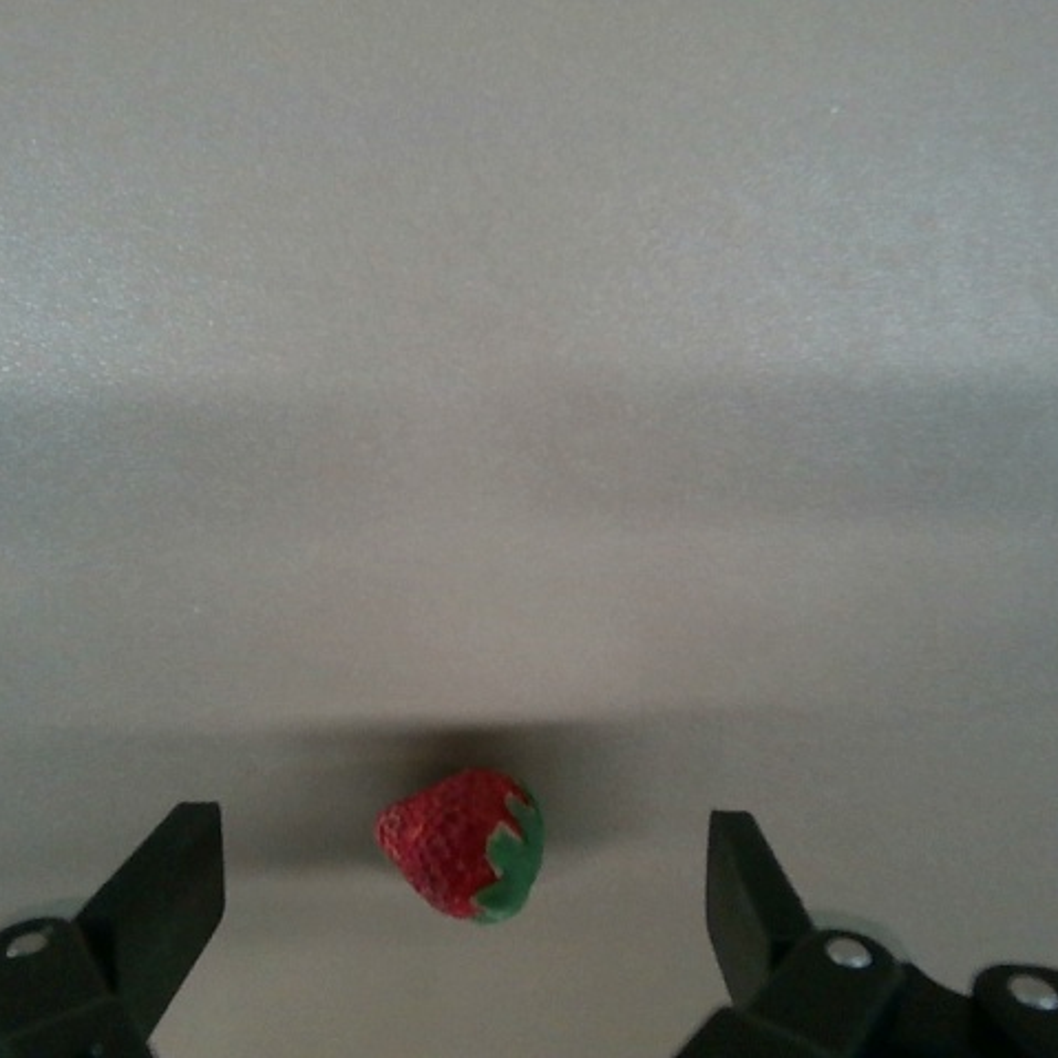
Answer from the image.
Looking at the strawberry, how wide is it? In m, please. About 0.030m.
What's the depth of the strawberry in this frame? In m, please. About 0.173m.
